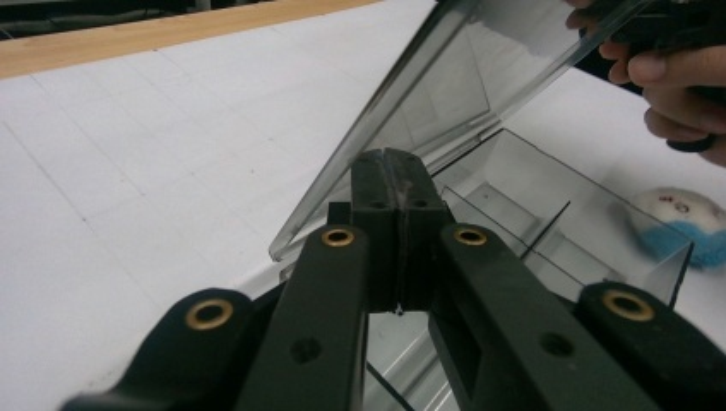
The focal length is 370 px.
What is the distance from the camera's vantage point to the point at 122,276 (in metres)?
0.176

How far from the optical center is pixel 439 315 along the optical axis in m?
0.083

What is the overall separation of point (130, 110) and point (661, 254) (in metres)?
0.372

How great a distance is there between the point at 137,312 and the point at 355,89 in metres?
0.248

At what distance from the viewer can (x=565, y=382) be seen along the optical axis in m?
0.046

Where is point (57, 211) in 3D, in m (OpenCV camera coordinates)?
(-0.160, 0.003, 0.193)

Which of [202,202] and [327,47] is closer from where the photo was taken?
[202,202]

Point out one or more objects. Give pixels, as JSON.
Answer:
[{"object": "slanting lid", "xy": [454, 95]}]

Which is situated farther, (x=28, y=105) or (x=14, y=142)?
(x=28, y=105)

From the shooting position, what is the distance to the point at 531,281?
2.54 inches

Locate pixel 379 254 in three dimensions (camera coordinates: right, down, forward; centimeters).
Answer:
(0.4, 1.1, 8.6)

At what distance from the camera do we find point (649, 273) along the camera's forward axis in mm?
240

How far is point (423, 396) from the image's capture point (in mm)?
164

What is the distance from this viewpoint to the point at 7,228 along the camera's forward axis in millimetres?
181

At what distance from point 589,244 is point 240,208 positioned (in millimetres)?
231

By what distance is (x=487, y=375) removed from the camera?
0.194 feet

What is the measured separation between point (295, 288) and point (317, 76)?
30.8cm

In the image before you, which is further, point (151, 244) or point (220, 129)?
point (220, 129)
